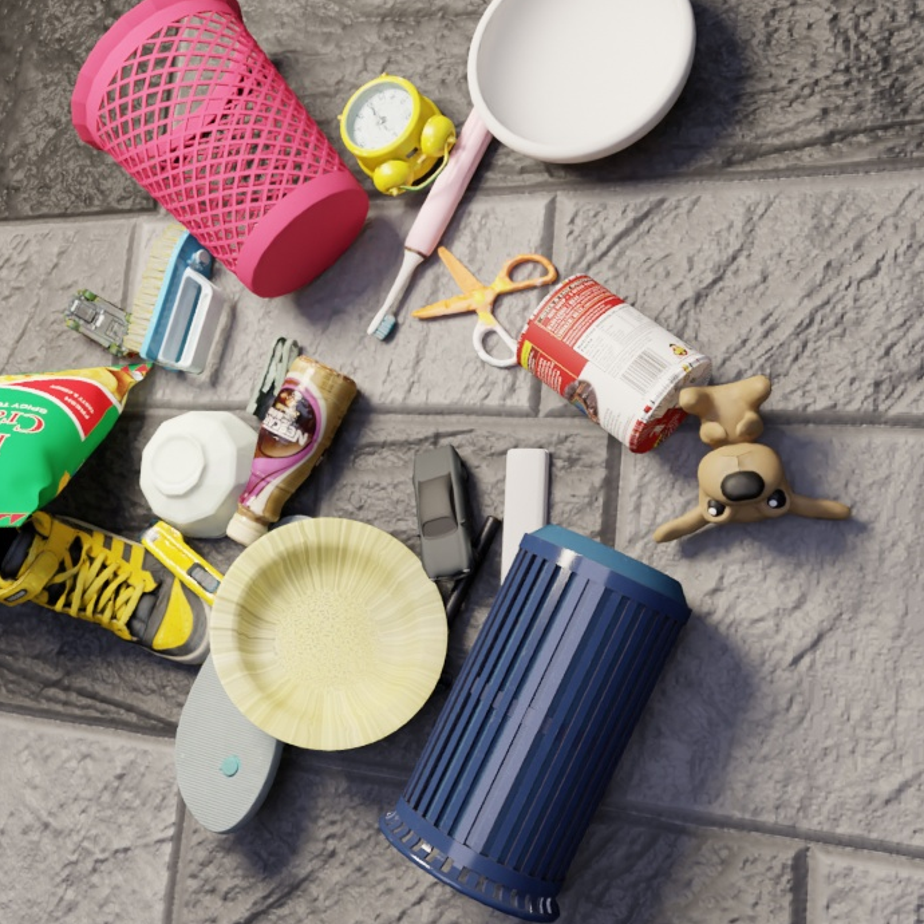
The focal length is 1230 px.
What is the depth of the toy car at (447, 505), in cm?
97.7
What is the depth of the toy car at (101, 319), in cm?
116.4
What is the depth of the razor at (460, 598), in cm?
97.5
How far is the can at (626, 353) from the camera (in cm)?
92.1
